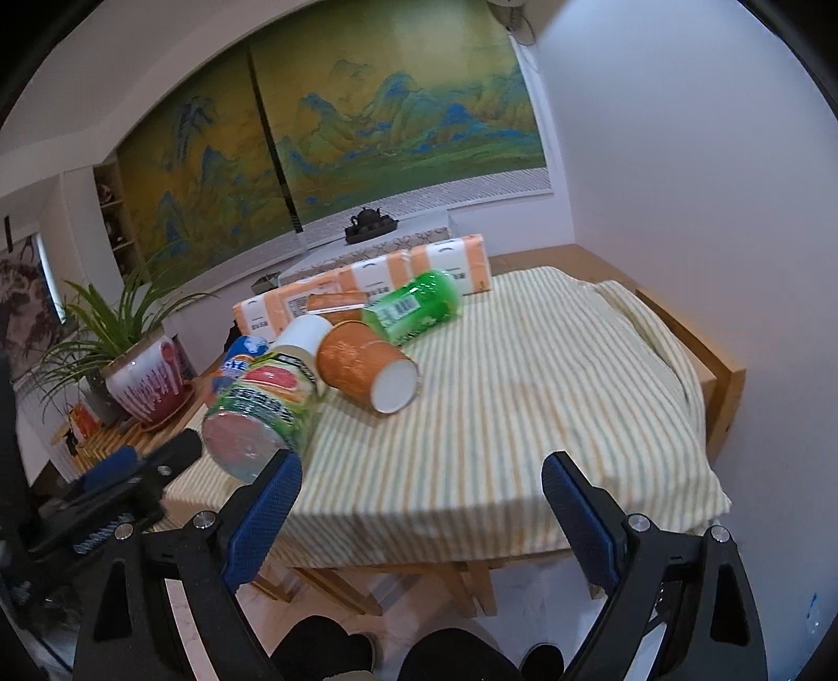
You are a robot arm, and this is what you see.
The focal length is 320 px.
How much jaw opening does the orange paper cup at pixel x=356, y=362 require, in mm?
approx. 59 mm

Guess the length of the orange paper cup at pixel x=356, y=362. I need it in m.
approx. 0.102 m

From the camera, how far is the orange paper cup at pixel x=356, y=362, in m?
approx. 0.273 m

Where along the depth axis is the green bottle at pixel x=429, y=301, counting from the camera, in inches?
approx. 15.3 in

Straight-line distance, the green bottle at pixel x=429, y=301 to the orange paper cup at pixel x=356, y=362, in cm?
approx. 15.2 cm

